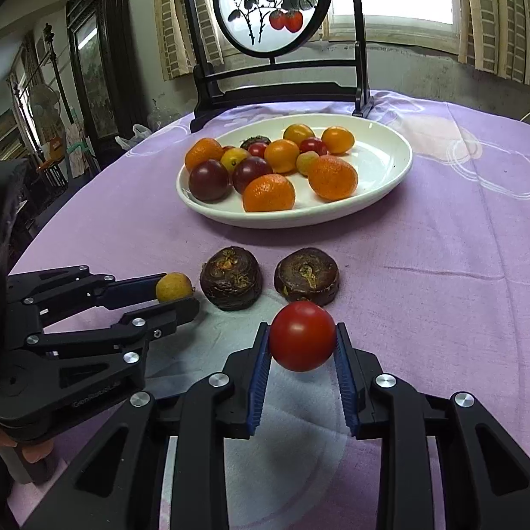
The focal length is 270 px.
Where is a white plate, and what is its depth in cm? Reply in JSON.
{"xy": [381, 154], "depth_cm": 28.0}
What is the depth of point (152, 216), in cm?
26.7
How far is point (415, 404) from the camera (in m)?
0.064
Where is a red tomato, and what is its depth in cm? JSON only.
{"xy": [302, 331], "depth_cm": 10.3}
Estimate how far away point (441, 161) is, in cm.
27.9
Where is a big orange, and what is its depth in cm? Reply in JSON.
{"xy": [207, 148], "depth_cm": 25.3}
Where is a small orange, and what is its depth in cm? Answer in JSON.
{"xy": [269, 192], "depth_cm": 19.5}
